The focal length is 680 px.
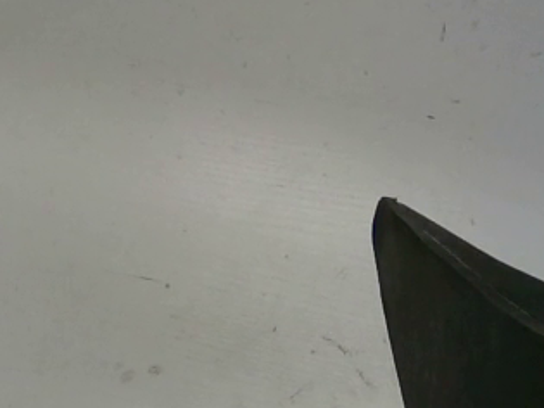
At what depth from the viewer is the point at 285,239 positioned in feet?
1.360

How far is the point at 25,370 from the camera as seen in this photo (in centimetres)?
37.8

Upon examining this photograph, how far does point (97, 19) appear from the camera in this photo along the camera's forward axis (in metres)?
0.464

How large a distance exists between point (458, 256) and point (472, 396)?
2.3 centimetres

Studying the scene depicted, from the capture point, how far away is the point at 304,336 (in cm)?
39.4

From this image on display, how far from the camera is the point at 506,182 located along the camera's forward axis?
43.5 cm

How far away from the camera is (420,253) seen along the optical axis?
0.124 m

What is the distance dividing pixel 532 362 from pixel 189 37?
1.353 ft

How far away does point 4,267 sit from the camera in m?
0.399

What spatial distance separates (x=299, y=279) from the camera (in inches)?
15.99

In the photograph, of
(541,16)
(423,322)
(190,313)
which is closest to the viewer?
(423,322)

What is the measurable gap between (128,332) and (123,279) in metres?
0.032

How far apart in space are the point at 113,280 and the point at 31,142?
10.9cm

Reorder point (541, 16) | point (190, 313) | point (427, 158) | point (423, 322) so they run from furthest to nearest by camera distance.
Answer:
point (541, 16) → point (427, 158) → point (190, 313) → point (423, 322)

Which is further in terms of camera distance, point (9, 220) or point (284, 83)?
point (284, 83)

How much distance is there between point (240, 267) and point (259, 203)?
0.138ft

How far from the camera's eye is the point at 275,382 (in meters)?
0.385

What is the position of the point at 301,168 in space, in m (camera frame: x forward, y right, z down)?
(0.431, 0.018, -0.023)

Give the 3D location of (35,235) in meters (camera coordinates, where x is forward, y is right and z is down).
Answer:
(0.406, -0.145, 0.020)

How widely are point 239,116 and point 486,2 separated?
0.650 feet

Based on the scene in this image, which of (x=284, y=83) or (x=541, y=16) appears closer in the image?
(x=284, y=83)

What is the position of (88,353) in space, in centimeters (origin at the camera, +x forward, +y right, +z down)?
(38.4, -10.4, 8.4)

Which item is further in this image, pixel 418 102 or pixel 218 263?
pixel 418 102
